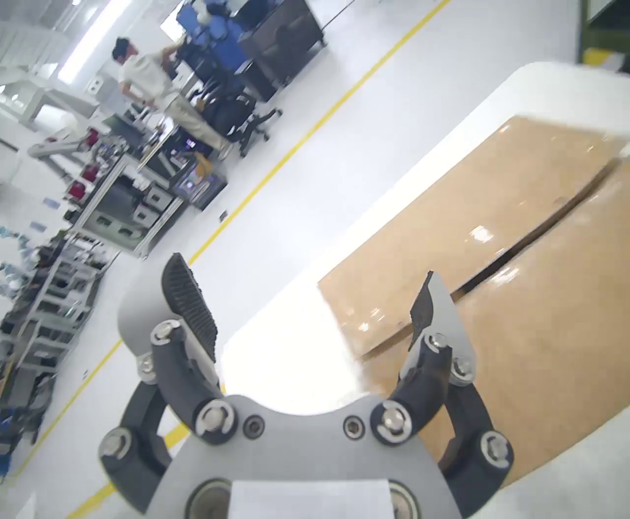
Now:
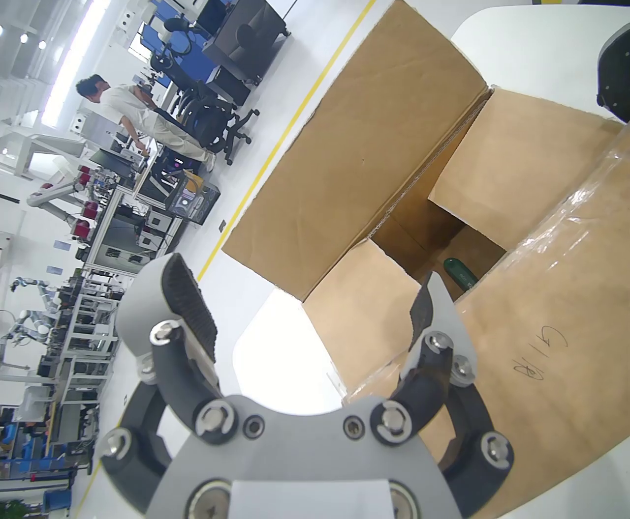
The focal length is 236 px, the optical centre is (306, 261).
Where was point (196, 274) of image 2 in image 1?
[186, 260]
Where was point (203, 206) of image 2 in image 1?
[207, 192]
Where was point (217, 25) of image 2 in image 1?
[257, 20]
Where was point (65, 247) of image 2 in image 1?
[54, 206]
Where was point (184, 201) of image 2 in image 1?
[189, 184]
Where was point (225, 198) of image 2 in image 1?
[231, 189]
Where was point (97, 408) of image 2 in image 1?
[53, 377]
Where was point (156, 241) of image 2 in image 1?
[151, 218]
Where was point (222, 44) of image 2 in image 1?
[259, 39]
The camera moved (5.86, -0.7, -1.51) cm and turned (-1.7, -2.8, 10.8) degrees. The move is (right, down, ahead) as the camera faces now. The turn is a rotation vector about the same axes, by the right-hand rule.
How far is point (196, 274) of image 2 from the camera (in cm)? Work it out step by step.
Match in image 1: (186, 260)
Lens distortion: small
Corrected for the turn = (186, 260) rotated by (1.7, 2.8, -10.8) degrees = (201, 274)
Disparity in x = 201 − 196 = 5 px, too small to triangulate
Depth by eye ≈ 243.5 cm
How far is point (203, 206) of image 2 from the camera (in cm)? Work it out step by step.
Match in image 1: (207, 192)
Lens distortion: small
Corrected for the turn = (207, 192) rotated by (1.7, 2.8, -10.8) degrees = (208, 204)
Disparity in x = 208 − 203 = 5 px, too small to triangulate
Depth by eye ≈ 263.3 cm
